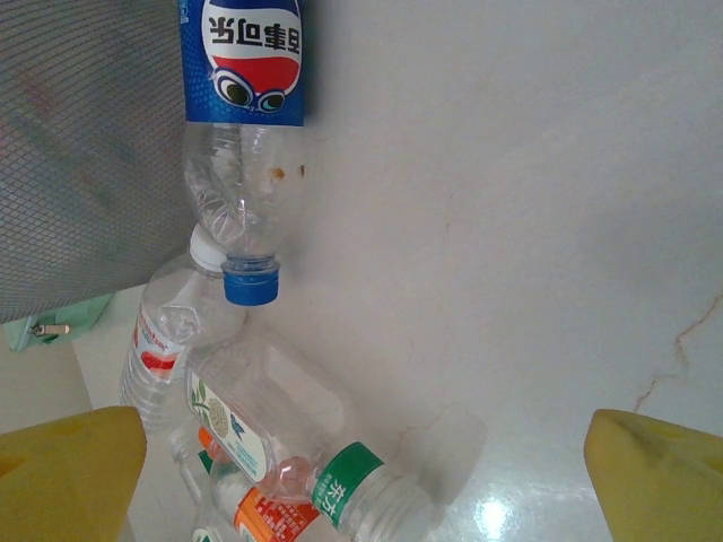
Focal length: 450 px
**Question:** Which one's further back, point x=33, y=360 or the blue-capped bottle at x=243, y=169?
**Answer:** Point x=33, y=360.

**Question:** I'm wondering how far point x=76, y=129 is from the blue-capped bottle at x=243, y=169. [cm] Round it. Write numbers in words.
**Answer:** Nine centimetres.

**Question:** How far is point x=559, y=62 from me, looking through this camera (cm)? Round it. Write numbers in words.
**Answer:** Fifteen centimetres.

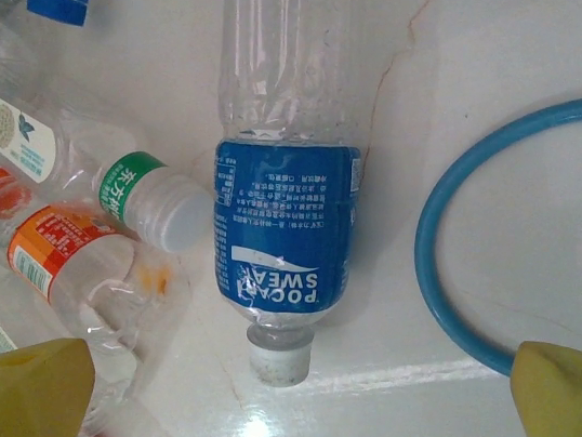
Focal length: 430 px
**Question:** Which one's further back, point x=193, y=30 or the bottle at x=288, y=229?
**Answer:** Point x=193, y=30.

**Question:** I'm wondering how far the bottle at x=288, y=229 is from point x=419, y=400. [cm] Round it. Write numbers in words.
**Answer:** Twelve centimetres.

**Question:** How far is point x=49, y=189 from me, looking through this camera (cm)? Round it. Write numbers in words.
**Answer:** Twenty-three centimetres.

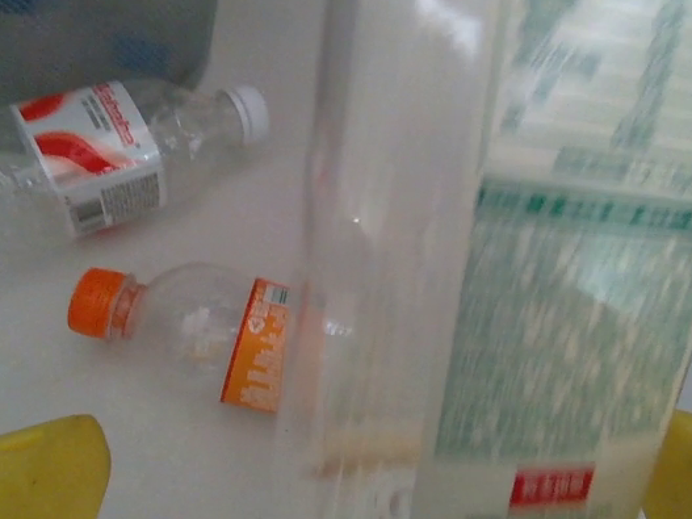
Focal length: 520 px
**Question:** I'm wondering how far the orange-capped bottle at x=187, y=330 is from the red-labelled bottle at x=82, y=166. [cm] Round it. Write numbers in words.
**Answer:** Nine centimetres.

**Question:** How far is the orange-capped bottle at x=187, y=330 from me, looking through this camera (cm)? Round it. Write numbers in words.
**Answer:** Twenty-two centimetres.

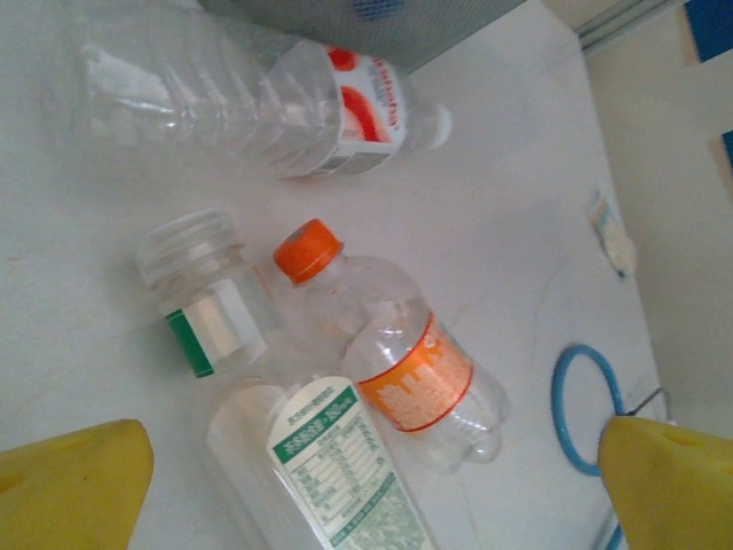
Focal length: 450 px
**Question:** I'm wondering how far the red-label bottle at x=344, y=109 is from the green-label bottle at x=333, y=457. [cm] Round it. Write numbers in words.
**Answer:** Fifteen centimetres.

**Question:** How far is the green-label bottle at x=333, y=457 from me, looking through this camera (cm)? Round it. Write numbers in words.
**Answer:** Seventeen centimetres.

